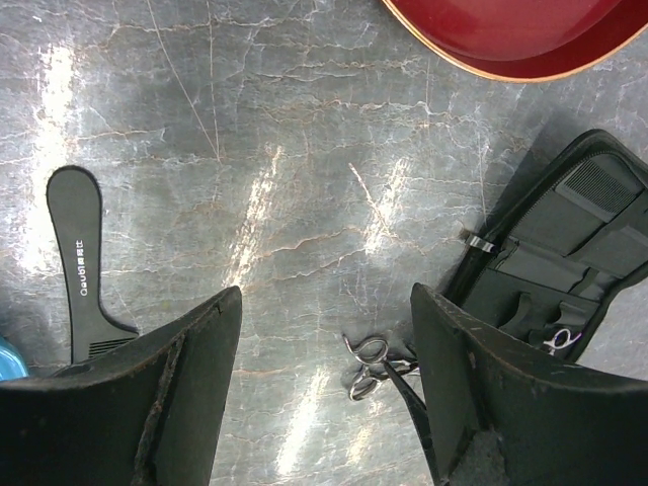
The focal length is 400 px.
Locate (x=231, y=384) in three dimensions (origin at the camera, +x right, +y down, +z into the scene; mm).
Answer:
(-66, 94, 265)

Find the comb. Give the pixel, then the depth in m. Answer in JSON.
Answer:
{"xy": [80, 263], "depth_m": 0.193}

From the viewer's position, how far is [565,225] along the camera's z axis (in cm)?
30.6

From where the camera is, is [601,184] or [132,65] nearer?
[132,65]

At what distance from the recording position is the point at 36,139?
0.548 feet

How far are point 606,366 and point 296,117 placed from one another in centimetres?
51.9

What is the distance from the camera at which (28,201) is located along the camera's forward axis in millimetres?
175

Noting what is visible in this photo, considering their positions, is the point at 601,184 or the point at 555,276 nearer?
the point at 601,184

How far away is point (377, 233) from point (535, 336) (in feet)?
0.73

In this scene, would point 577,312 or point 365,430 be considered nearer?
point 365,430

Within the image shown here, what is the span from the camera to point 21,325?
7.72 inches

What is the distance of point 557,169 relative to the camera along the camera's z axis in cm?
25.6

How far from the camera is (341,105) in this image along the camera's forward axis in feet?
0.70

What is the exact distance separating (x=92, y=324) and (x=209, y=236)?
0.08 metres

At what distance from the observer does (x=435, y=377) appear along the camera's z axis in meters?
0.12

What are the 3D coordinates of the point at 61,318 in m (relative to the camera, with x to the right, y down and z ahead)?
(-0.138, 0.038, 0.202)

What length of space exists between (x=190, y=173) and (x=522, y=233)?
24.1 cm

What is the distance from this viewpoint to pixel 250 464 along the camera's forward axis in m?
0.31
